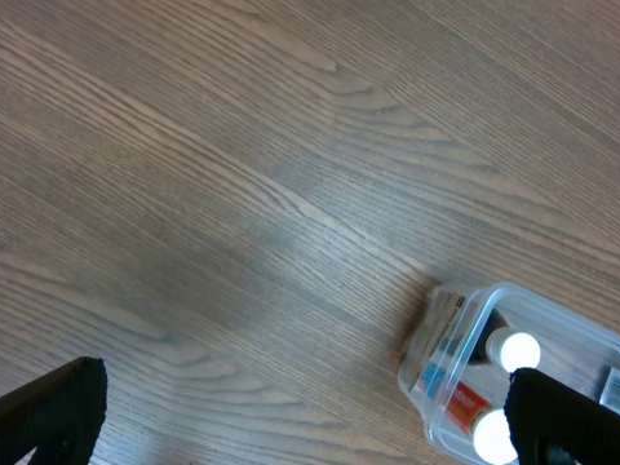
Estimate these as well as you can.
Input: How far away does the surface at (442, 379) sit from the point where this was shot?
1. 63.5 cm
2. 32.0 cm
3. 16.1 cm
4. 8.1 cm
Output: 2.
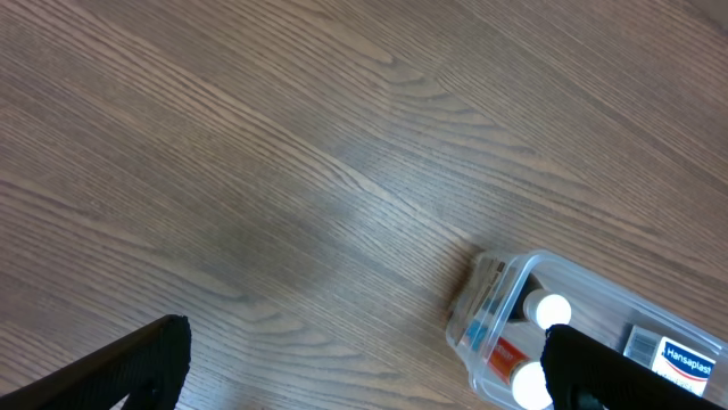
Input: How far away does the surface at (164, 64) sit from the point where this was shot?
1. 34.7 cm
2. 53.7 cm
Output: 1.
